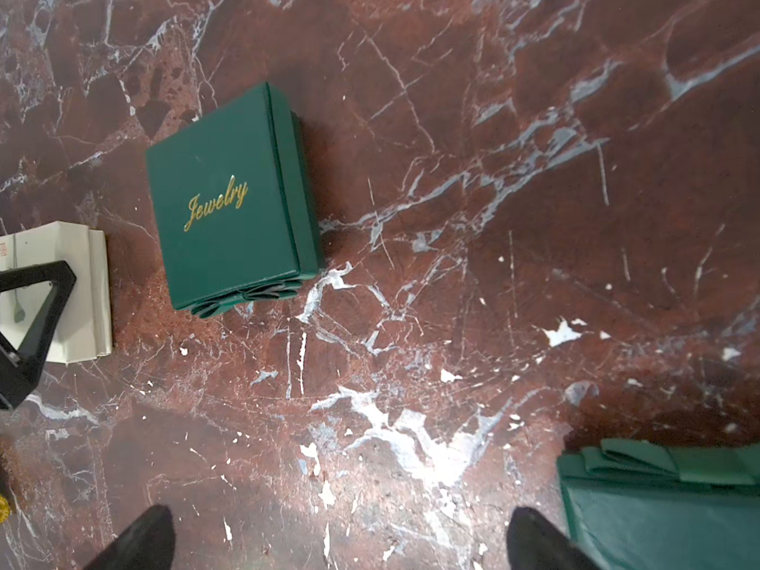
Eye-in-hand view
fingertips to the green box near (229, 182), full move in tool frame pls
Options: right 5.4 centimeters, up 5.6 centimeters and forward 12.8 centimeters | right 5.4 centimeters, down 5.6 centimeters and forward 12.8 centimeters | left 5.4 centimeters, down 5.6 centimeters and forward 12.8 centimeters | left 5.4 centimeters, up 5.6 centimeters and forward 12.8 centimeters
left 5.4 centimeters, up 5.6 centimeters and forward 12.8 centimeters
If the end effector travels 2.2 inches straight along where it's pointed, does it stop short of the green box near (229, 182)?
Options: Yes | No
Yes
